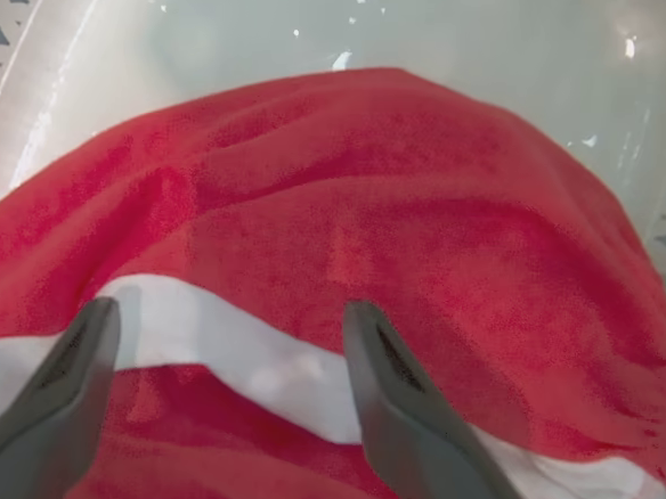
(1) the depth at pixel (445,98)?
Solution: Around 15 centimeters.
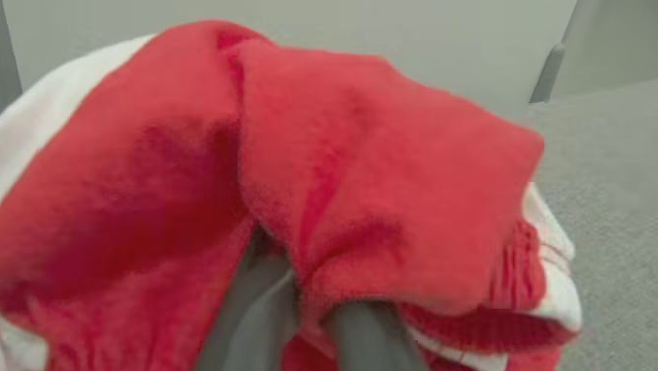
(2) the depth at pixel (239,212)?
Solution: Around 9 centimeters.
